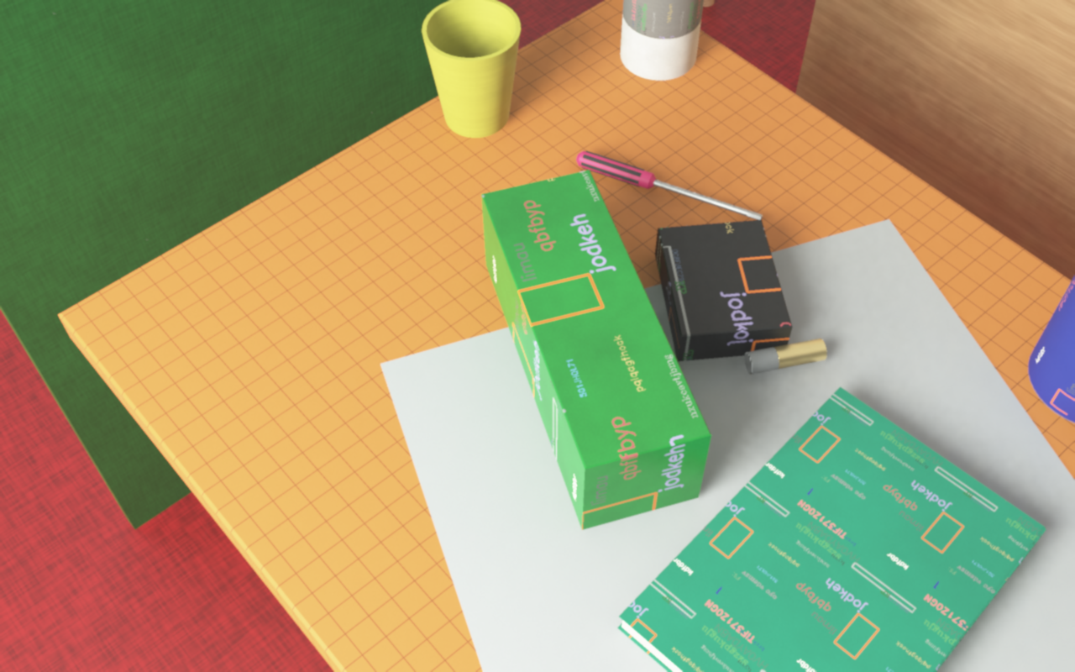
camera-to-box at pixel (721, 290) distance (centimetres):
76.1
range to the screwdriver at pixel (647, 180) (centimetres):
84.4
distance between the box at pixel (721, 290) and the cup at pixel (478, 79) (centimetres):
22.9
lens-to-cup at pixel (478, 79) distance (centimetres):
83.1
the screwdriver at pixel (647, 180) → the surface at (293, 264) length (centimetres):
25.4
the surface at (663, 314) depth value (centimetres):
78.5
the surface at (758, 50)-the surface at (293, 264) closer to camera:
surface at (293, 264)
